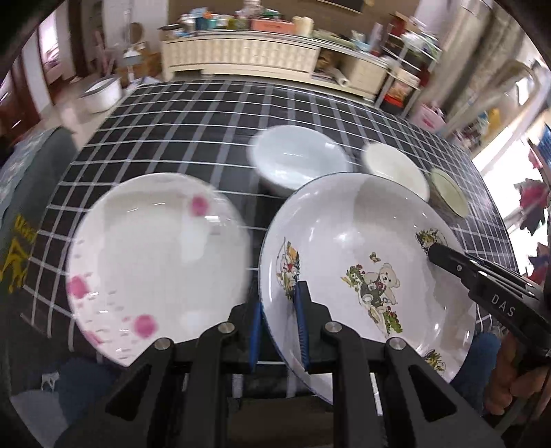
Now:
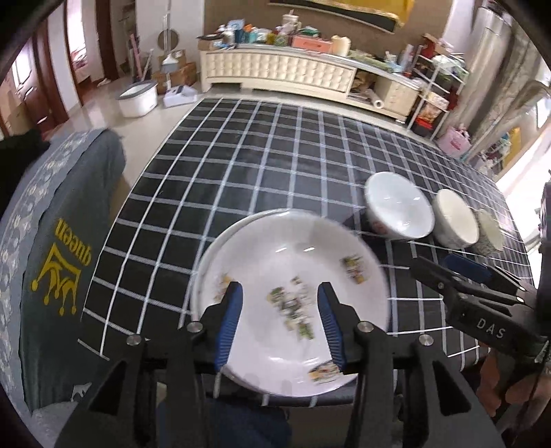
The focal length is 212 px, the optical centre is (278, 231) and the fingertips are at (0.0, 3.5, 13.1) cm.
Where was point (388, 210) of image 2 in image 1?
[292, 167]
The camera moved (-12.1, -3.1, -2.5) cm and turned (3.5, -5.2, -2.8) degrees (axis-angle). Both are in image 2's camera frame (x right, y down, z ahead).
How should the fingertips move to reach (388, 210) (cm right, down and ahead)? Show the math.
Same point in image 1: (292, 167)
Lens distortion: too large to triangulate
Estimated depth: about 29.4 cm
Right of the camera: about 17.0 cm
Down from the camera: about -3.2 cm
Offset = (right, down, depth) - fingertips = (17.0, -3.2, 29.4) - (0.0, 3.5, 13.1) = (17.0, -6.7, 16.3) cm
Between the fingers? no
